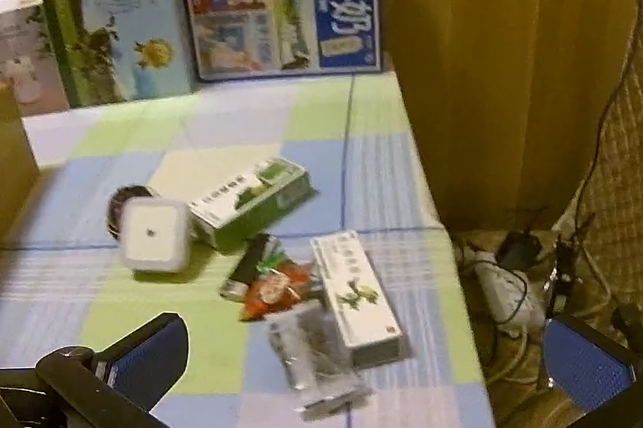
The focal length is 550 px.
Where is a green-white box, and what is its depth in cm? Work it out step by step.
Location: (252, 202)
Endpoints: (236, 176), (267, 228)
Apparent size = sqrt((267 - 236)^2 + (228 - 176)^2) = 61 px
Actual size ≈ 6.0 cm
Depth = focal length * actual size / apparent size = 550 * 6.0 / 61 = 54.1 cm
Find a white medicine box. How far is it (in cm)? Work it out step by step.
Location: (361, 300)
Endpoints: (329, 310), (382, 288)
Apparent size = sqrt((382 - 329)^2 + (310 - 288)^2) = 57 px
Actual size ≈ 4.3 cm
Depth = focal length * actual size / apparent size = 550 * 4.3 / 57 = 41.5 cm
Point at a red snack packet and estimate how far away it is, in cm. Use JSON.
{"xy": [277, 291], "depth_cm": 40.5}
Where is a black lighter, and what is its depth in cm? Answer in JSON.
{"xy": [246, 267], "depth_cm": 45.7}
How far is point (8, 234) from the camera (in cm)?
51.0
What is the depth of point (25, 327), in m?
0.402
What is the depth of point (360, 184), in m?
0.562
